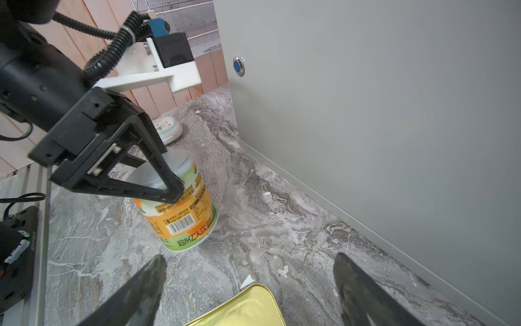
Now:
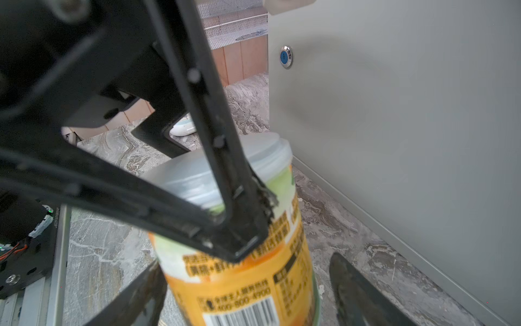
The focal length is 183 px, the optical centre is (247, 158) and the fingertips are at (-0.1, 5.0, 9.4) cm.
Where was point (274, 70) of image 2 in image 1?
[232, 78]
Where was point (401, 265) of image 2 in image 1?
[354, 238]
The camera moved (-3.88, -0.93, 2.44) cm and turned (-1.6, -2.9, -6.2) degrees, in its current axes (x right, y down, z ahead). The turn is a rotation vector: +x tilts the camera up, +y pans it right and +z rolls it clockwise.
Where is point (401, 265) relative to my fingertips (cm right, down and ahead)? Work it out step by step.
In image 1: (354, 238)
Lens distortion: small
Without the rotation = (354, 238) rotated by (1.6, 2.9, 6.2) degrees = (356, 246)
Shift in x = 356 - 401 = -45 px
Pixels from centre = 356 - 247 = 109 px
Depth = (focal length * move right - pixels from centre * move ahead) / shift = (183 * (-3.88) - 109 * 2.44) / (-45) = (-710.04 - 265.96) / (-45) = -976 / (-45) = 21.7 cm
Right of the camera ~ 18.4 cm
Down from the camera ~ 11.9 cm
From the fingertips = (right, down, depth) - fingertips = (18.4, 11.9, 21.7) - (-0.1, 5.0, 9.4) = (18.5, 6.9, 12.3) cm
Between the fingers? no
